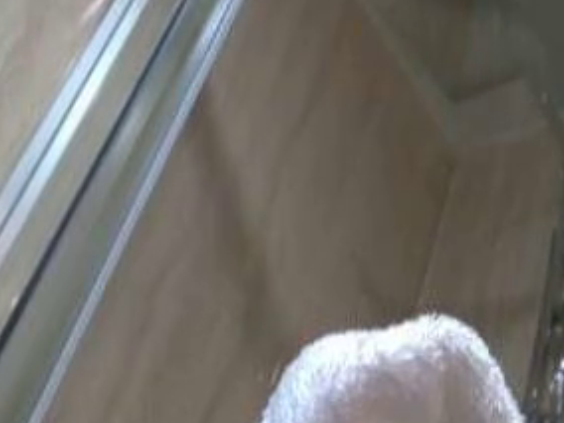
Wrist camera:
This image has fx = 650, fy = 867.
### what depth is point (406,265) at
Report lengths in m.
Roughly 1.537 m from the viewpoint.

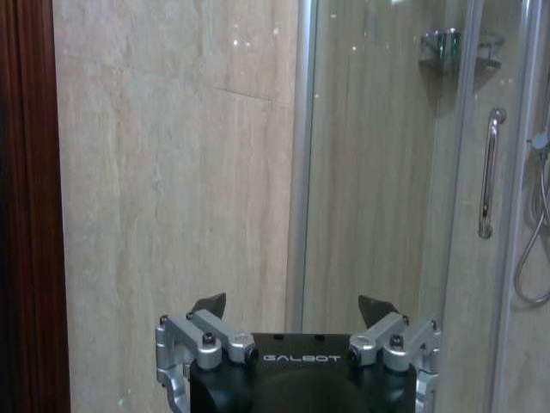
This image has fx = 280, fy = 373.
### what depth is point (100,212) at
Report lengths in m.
Roughly 0.494 m from the viewpoint.

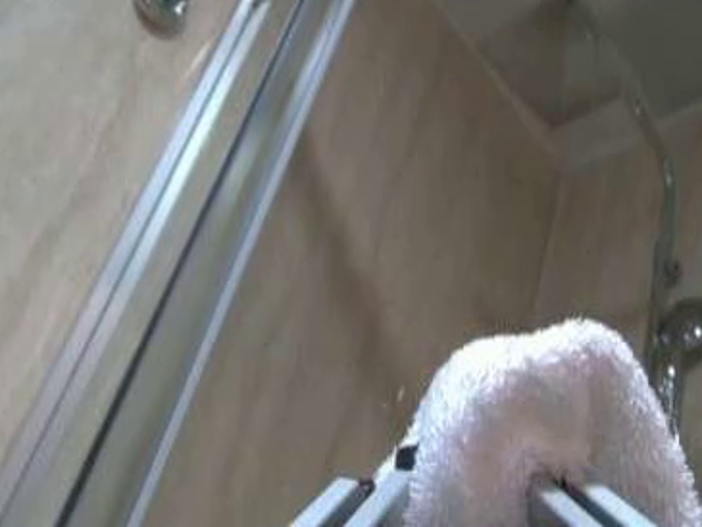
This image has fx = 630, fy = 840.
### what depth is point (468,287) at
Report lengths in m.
Roughly 1.404 m from the viewpoint.

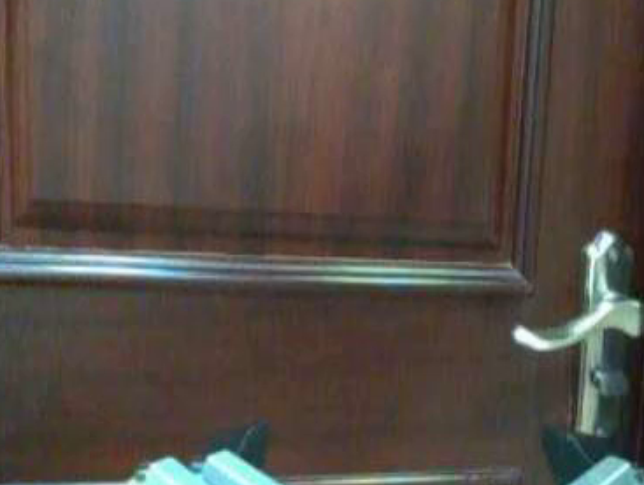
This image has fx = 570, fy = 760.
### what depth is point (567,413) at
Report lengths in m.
Roughly 0.492 m from the viewpoint.

